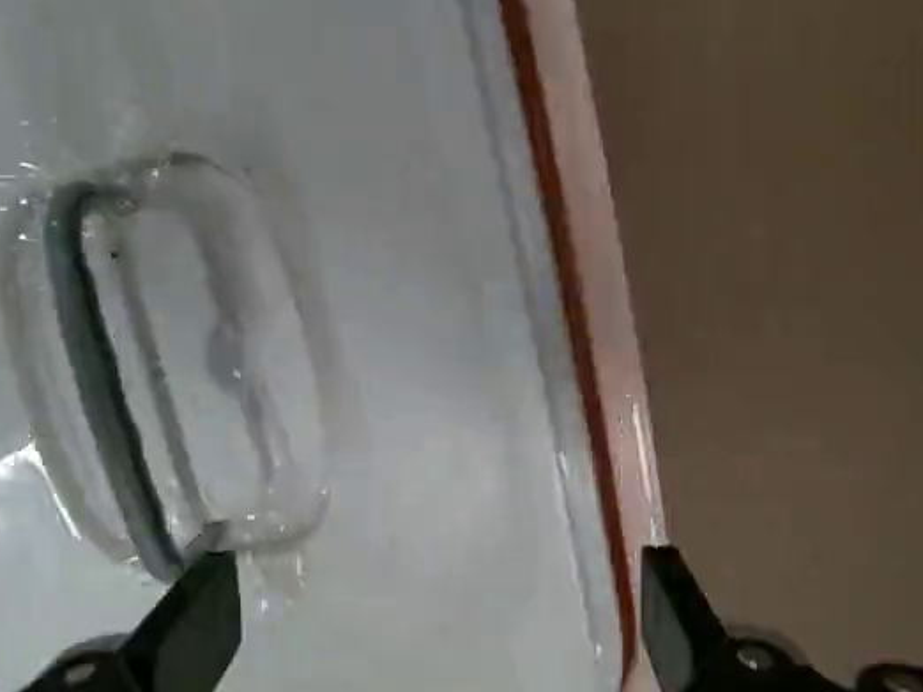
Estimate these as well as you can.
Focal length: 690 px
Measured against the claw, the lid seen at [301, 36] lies left.
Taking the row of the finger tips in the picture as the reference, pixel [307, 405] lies above it.
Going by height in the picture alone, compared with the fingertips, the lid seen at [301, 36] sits higher.
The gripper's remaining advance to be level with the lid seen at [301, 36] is 4cm.
